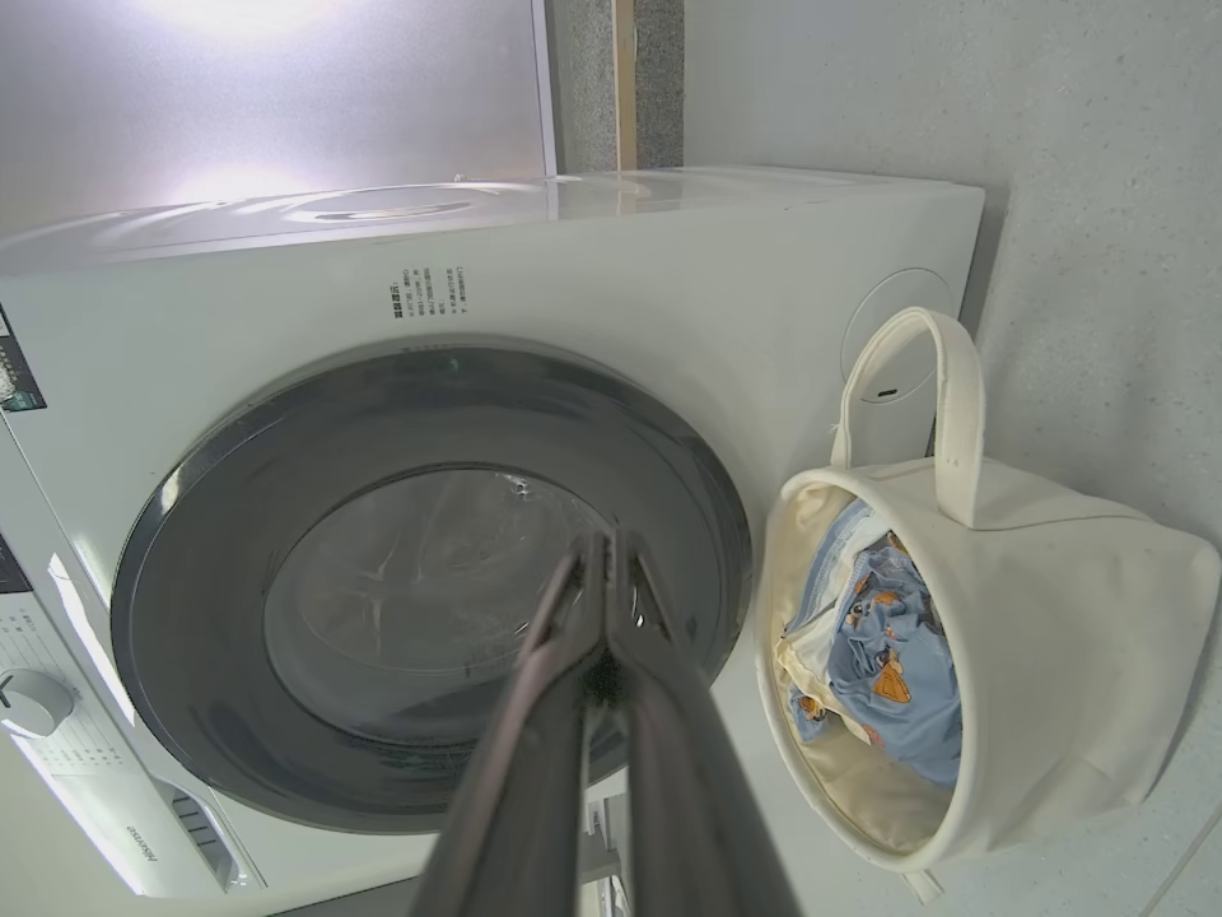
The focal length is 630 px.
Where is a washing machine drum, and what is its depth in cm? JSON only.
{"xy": [354, 530], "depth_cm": 47.3}
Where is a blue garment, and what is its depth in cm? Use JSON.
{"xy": [892, 673], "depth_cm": 41.9}
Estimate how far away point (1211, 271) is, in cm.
36.5
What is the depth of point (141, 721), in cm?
49.1
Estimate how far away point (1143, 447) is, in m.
0.420
